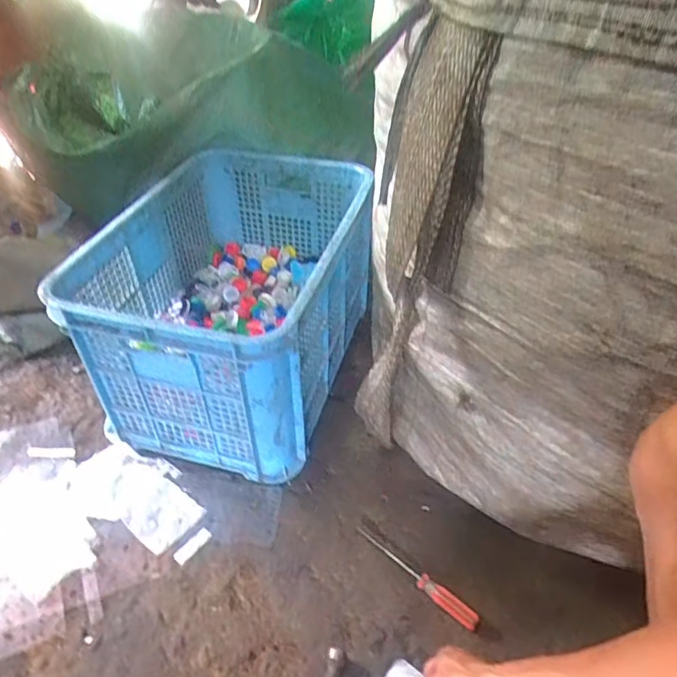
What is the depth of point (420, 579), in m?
0.73
